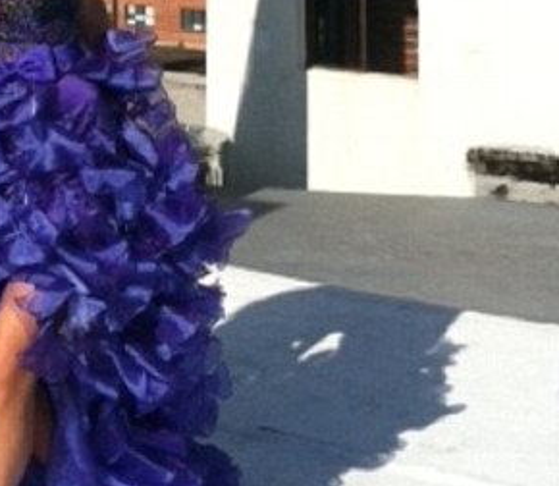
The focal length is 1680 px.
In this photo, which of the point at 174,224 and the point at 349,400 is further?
the point at 349,400

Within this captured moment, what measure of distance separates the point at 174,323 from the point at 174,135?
0.32m

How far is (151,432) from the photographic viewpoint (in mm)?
2952

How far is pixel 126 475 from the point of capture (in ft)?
9.67

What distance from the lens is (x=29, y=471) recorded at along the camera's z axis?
293 cm

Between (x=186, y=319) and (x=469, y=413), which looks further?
(x=469, y=413)

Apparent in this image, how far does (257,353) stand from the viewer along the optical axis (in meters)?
4.26

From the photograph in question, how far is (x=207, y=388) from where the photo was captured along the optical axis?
303 centimetres

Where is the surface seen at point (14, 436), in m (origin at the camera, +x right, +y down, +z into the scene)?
(-0.43, 0.32, 2.72)

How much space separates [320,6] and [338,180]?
105cm

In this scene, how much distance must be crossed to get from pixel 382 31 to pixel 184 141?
23.0 feet

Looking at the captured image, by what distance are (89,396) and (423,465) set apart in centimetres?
94

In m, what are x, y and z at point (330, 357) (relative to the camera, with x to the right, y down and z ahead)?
(0.13, 0.29, 4.22)

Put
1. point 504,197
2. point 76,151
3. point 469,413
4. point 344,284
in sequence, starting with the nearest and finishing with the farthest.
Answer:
1. point 76,151
2. point 469,413
3. point 344,284
4. point 504,197

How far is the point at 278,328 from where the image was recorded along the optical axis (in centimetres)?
445

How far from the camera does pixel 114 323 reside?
107 inches

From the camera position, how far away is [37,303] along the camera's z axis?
2.63m

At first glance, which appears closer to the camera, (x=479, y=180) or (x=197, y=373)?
(x=197, y=373)

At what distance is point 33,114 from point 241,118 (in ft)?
26.8

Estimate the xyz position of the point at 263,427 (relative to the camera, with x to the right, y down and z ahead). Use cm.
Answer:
(-4, 40, 372)

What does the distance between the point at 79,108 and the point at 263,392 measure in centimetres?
141

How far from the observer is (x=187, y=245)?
113 inches

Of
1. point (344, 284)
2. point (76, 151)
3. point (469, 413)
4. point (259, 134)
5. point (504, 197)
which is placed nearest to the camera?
point (76, 151)
